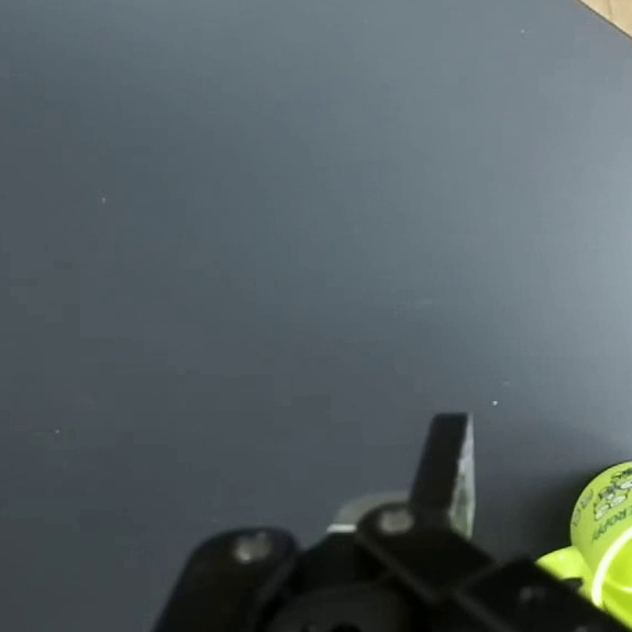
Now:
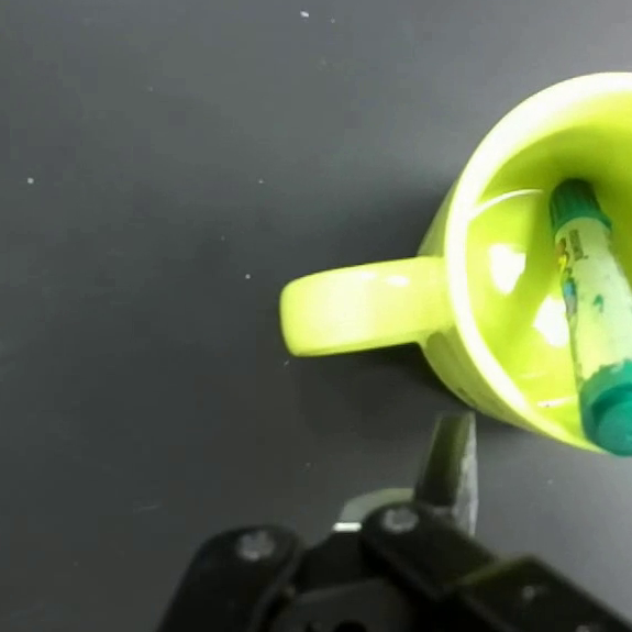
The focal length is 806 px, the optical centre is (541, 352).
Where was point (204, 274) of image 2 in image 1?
hidden
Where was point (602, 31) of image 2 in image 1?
out of view
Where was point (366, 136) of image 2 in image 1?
[535, 459]
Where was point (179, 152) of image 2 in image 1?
hidden
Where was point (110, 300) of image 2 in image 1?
hidden
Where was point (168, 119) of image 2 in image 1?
hidden
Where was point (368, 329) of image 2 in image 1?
hidden
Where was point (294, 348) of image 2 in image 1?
hidden
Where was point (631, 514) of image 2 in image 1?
out of view
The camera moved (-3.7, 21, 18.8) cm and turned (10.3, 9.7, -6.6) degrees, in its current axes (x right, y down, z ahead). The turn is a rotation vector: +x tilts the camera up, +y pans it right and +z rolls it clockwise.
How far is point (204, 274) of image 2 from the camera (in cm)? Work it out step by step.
Match in image 1: hidden, so can't triangulate
Depth ~ 24.8 cm
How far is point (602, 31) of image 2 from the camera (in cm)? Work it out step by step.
Match in image 1: out of view, so can't triangulate
Depth ~ 28.2 cm
